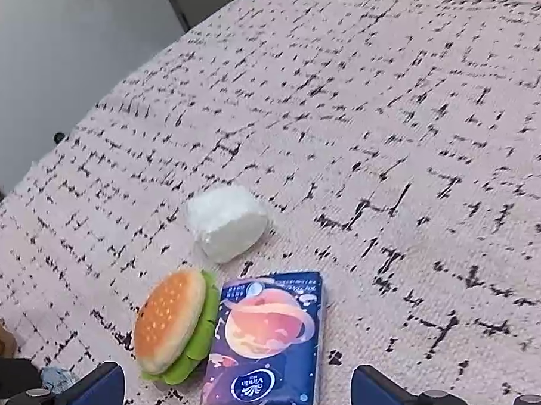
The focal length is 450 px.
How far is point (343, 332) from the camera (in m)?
0.208
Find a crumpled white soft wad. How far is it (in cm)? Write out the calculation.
Location: (226, 222)
Opposite edges: (193, 240), (258, 199)
Apparent span = √((258 − 193)² + (240 − 199)²) = 77 px
True span ≈ 4.4 cm
Distance from the camera = focal length × true span ÷ apparent span = 450 × 4.4 ÷ 77 = 25.7 cm
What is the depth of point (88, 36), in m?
1.322
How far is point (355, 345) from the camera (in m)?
0.200
